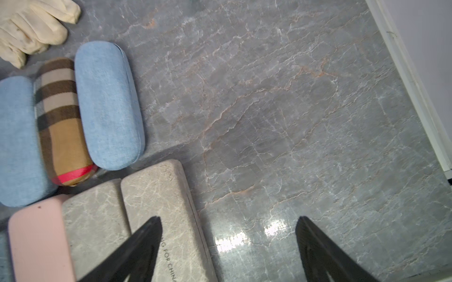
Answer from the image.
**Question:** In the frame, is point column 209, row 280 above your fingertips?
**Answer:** no

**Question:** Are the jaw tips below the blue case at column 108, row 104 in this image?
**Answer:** yes

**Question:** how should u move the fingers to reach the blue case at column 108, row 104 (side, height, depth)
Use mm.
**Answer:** left by 152 mm, up by 32 mm and forward by 134 mm

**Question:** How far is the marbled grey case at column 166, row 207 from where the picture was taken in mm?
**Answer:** roughly 176 mm

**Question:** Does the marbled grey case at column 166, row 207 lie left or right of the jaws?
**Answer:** left

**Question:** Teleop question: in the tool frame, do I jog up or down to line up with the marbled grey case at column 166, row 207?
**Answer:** down

